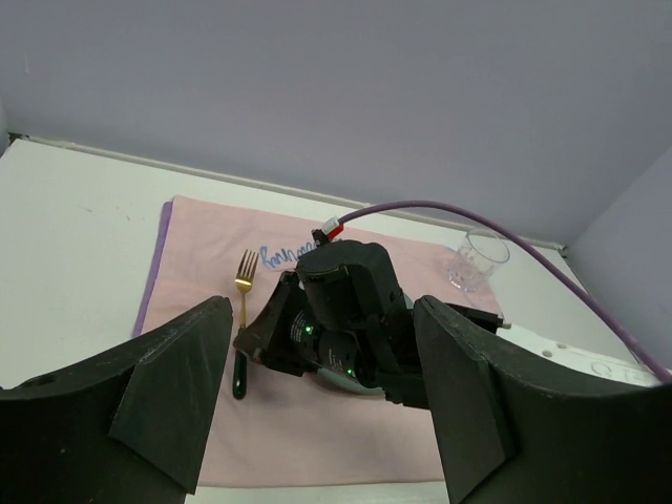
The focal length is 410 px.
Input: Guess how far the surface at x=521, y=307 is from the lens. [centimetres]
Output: about 76.1 cm
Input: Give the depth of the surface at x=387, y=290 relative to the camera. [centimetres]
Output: about 31.8 cm
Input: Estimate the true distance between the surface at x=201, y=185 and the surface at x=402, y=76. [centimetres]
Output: about 37.7 cm
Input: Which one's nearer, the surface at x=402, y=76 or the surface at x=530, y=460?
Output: the surface at x=530, y=460
